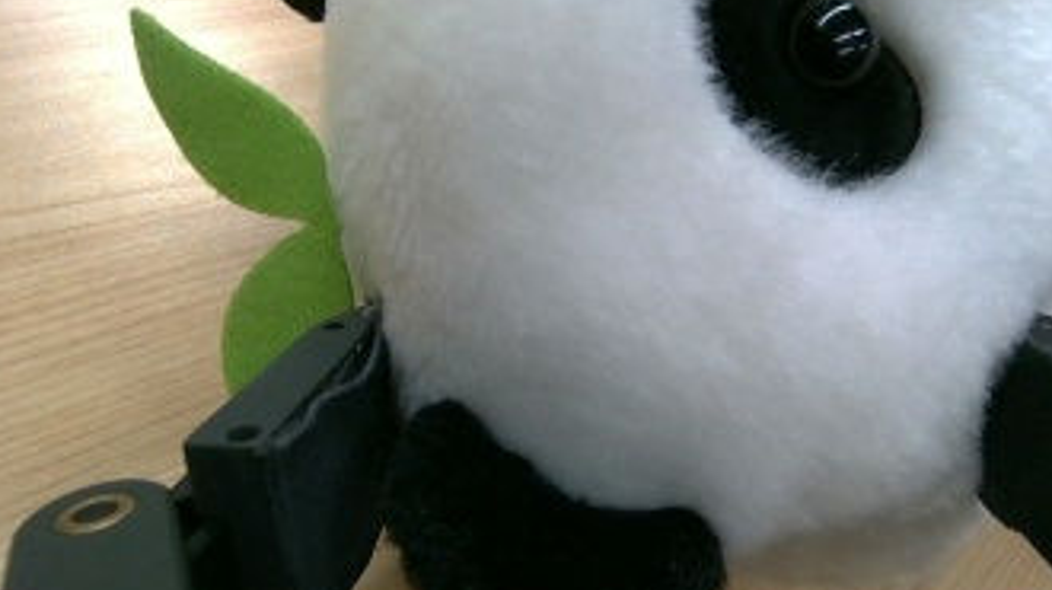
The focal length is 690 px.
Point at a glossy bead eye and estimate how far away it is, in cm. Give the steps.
Pixel: (833, 39)
Opposite edges: (800, 11), (864, 75)
Apparent size = √((864 - 800)² + (75 - 11)²) = 91 px
Real size ≈ 1.0 cm
Distance from the camera = focal length × real size / apparent size = 690 × 1.0 / 91 = 7.6 cm
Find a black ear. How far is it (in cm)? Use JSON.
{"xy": [575, 588], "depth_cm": 7.8}
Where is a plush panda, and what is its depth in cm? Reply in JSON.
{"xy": [737, 177], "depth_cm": 7.5}
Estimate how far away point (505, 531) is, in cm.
8.0
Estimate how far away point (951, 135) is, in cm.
7.9
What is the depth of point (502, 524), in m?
0.08
